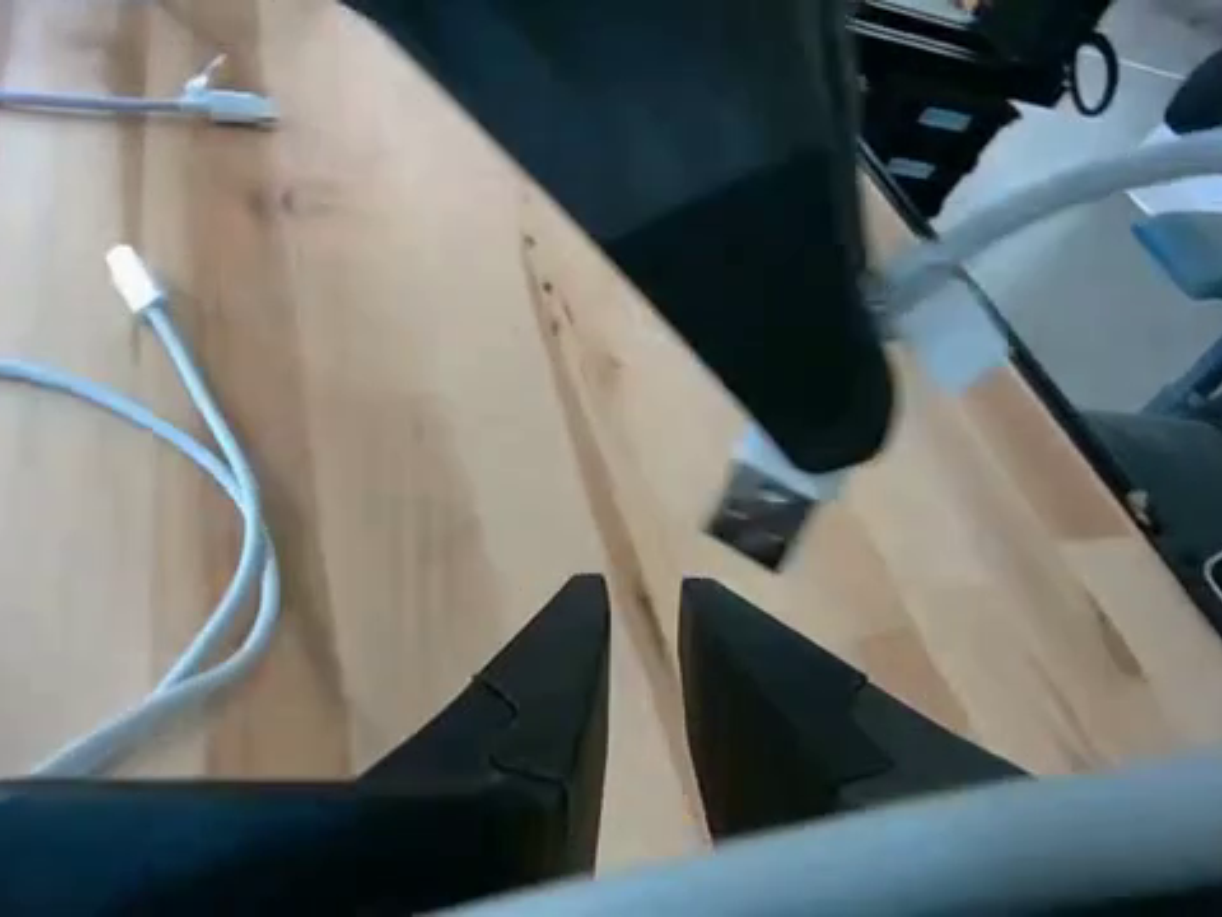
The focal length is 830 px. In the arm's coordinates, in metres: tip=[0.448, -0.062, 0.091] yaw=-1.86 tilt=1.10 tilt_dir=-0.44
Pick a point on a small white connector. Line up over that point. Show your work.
Small white connector: at (138, 289)
Where the gripper would land: (485, 838)
Error right in the image ≈ -0.117 m
Error up in the image ≈ 0.140 m
Image right, in the arm's axes = (cos(yaw), sin(yaw)) = (cos(-1.86), sin(-1.86)) = (-0.285, -0.958)
Image up, in the arm's axes = (-sin(yaw), cos(yaw)) = (0.958, -0.285)
Move = error right × image right + error up × image up = -0.117 × (-0.285, -0.958) + 0.140 × (0.958, -0.285) = (0.167, 0.072) m
New position = tip + move = (0.448, -0.062) + (0.167, 0.072) = (0.615, 0.010) m
Distance to move = √(0.167² + 0.072²) = 0.182 m
Lined up already (within 0.02 m)? 0.182 ≥ 0.02, so no
